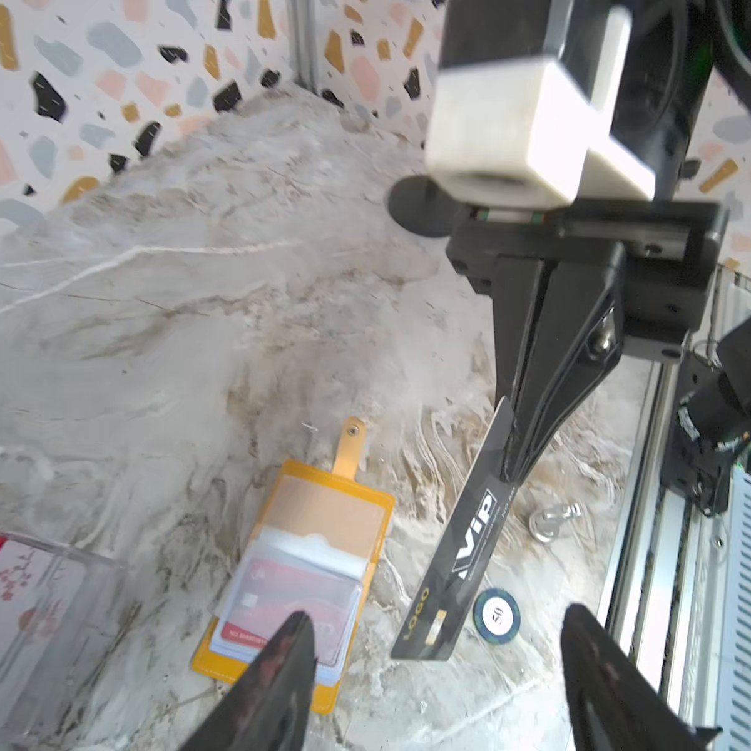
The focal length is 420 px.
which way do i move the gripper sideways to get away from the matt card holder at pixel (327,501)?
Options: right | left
right
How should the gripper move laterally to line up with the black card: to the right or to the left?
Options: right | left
right
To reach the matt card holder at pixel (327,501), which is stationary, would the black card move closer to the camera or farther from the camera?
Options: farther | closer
farther
